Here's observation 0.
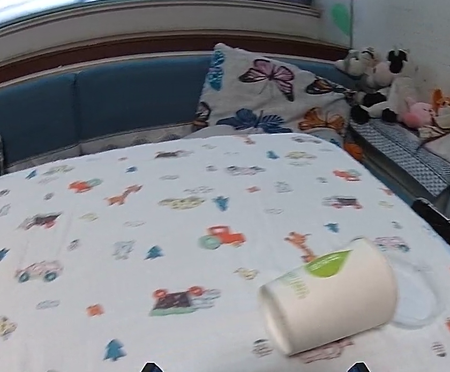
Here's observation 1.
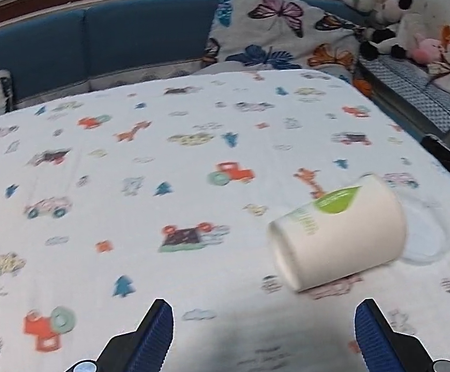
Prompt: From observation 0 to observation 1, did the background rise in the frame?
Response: yes

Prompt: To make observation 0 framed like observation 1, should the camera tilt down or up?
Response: down

